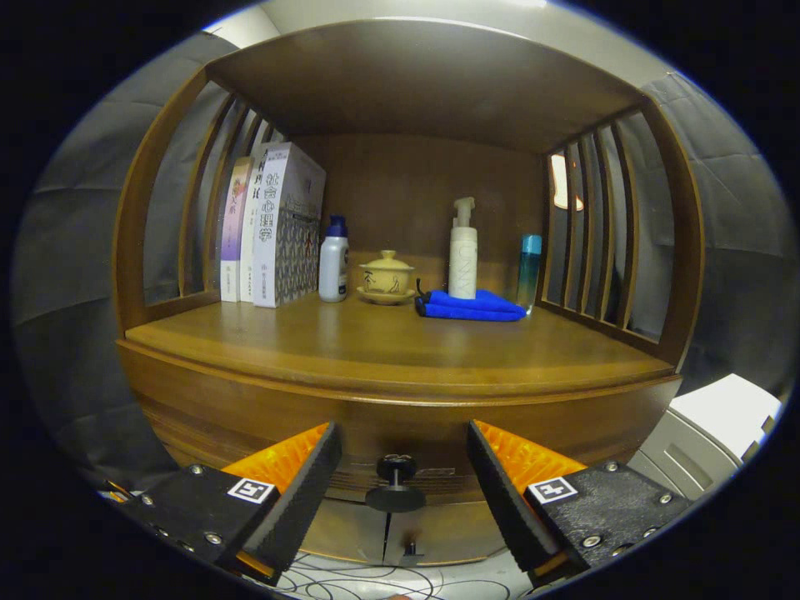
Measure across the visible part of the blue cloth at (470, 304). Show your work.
Actual span ≈ 13.9 cm
Edges: (416, 301), (521, 307)
Apparent span = √((521 - 416)² + (307 - 301)²) = 105 px
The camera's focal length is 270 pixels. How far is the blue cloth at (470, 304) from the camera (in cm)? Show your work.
Depth = focal length × actual span / apparent span = 270 × 13.9 / 105 = 35.7 cm
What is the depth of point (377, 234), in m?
0.469
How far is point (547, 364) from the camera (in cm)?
19.1
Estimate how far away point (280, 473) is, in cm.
8.5
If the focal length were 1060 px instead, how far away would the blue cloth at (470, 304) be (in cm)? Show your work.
Depth = focal length × actual span / apparent span = 1060 × 13.9 / 105 = 140.3 cm
